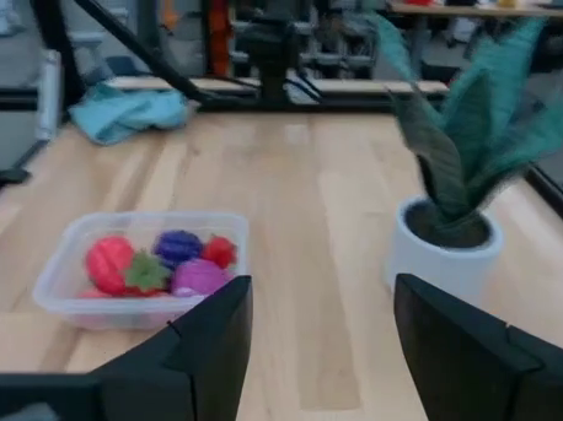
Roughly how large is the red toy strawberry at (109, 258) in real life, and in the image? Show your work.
Real size ≈ 5.4 cm
Edge pixels: (101, 290), (115, 235)
Apparent size = √((115 - 101)² + (290 - 235)²) = 57 px
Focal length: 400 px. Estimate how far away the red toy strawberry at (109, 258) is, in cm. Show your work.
Depth = focal length · real size / apparent size = 400 · 5.4 / 57 = 37.9 cm
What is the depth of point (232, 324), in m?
0.081
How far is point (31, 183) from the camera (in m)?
0.533
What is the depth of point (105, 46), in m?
2.038
